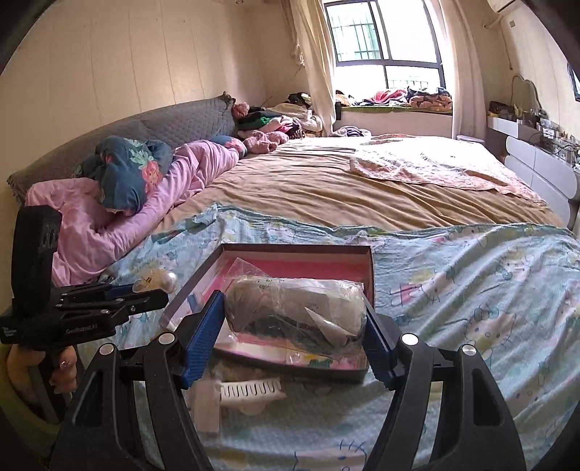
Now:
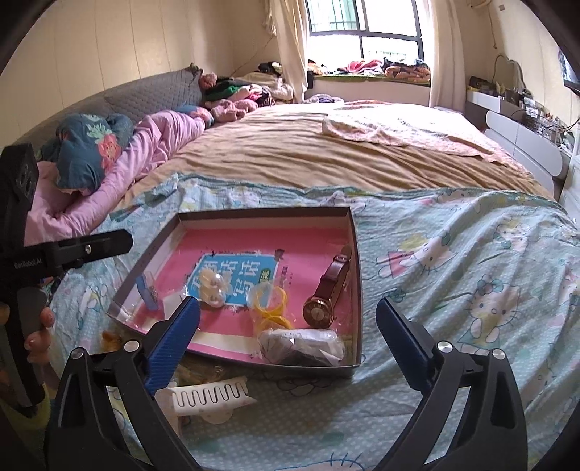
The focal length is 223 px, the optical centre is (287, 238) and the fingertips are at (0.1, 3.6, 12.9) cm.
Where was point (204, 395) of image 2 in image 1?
[246, 389]
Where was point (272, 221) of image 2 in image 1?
[304, 255]
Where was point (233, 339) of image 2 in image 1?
[269, 349]
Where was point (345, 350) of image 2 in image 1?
[357, 359]
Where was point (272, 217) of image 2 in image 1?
[304, 253]
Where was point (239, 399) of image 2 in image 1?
[274, 393]
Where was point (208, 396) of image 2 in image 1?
[250, 390]
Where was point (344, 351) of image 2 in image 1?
[356, 360]
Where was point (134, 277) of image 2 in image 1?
[184, 295]
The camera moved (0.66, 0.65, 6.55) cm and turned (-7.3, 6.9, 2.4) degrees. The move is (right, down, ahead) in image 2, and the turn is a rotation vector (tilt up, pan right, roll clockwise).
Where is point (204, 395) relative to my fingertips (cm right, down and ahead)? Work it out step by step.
Same point in image 1: (246, 389)
Lens distortion: too large to triangulate
Depth by eye ≈ 14.3 cm
Right of the camera ≈ -7.0 cm
Down from the camera ≈ 13.2 cm
Offset = (right, down, depth) - fingertips = (-7.0, 13.2, 14.3) - (0.1, 3.6, 12.9) = (-7.1, 9.6, 1.4) cm
Between the fingers? no
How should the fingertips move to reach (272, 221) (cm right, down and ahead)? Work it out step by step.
Same point in image 1: (304, 255)
Lens distortion: small
Corrected for the turn = (304, 255) rotated by (7.3, -6.9, -2.4) degrees = (277, 226)
Parallax in x = 277 - 272 = 5 px, too small to triangulate
Depth by eye ≈ 34.6 cm
Right of the camera = (x - centre x) * depth / focal length = (272 - 287) * 34.6 / 223 = -2.3 cm
Down from the camera = (y - centre y) * depth / focal length = (221 - 238) * 34.6 / 223 = -2.6 cm
Offset = (right, down, depth) - fingertips = (-2.3, -2.6, 34.6) - (0.1, 3.6, 12.9) = (-2.4, -6.2, 21.7) cm
Between the fingers? no
